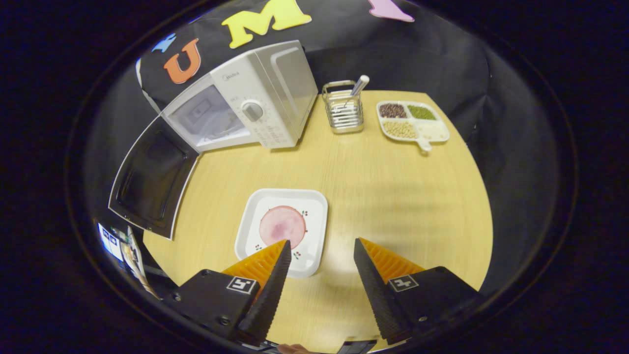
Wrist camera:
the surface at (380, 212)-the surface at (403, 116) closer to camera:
The surface at (380, 212)
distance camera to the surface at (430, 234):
7.0 inches
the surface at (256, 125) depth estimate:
10.7 inches
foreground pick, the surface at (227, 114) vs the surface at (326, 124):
The surface at (326, 124)
